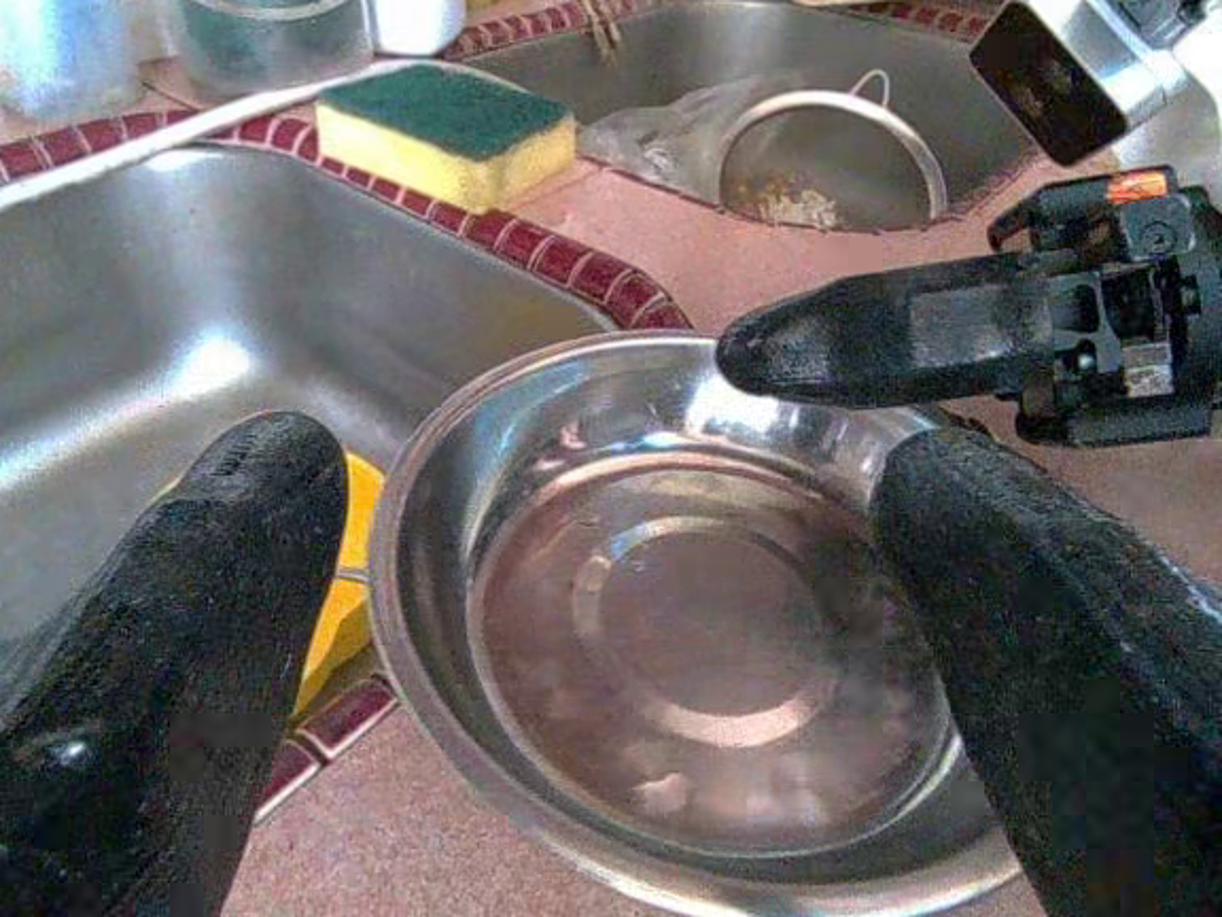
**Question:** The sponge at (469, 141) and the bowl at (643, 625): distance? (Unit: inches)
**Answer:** 9.0 in.

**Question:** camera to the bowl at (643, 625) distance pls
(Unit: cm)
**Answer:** 19.2 cm.

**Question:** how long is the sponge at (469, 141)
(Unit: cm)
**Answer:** 10.5 cm.

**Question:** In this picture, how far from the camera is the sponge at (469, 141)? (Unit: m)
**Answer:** 0.349 m.

